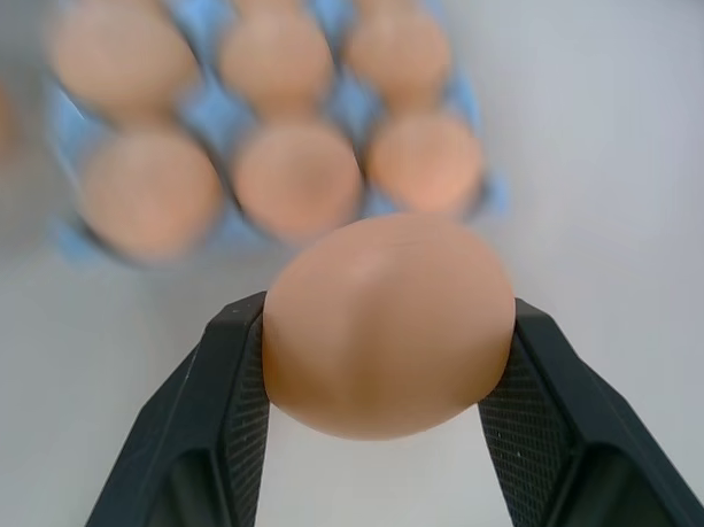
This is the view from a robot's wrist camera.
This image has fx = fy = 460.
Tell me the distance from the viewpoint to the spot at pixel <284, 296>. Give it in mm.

It's roughly 79 millimetres from the lens.

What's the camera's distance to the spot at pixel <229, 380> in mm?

The camera is 64 millimetres from the spot at pixel <229, 380>.

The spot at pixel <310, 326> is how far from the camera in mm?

That's 76 millimetres.

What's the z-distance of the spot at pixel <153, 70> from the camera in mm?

Depth: 143 millimetres.

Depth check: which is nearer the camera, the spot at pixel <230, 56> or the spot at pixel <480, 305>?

The spot at pixel <480, 305> is closer to the camera.

